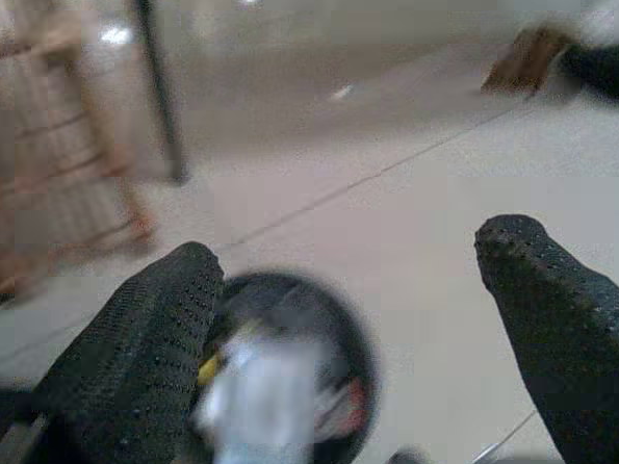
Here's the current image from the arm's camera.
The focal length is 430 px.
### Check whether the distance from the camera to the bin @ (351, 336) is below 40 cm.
No

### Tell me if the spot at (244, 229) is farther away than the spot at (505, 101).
No

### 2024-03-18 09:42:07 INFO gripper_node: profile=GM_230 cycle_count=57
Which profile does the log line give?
GM_230

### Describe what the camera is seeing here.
Two dark, bumpy-textured gripper fingers reach in from the left and right over a pale tiled floor, and the view is blurred. Between them is a black container with whitish, yellow and red items in it. A brownish rack-like object stands at the upper left, and a brown object is near the upper right.

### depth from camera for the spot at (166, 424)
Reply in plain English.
The range from the camera to the spot at (166, 424) is 7.1 cm.

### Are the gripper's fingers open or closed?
The fingers are open, with a wide gap between them.

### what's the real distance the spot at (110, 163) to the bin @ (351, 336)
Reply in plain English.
The distance of the spot at (110, 163) from the bin @ (351, 336) is about 37.3 cm.

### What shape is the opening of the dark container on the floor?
Round

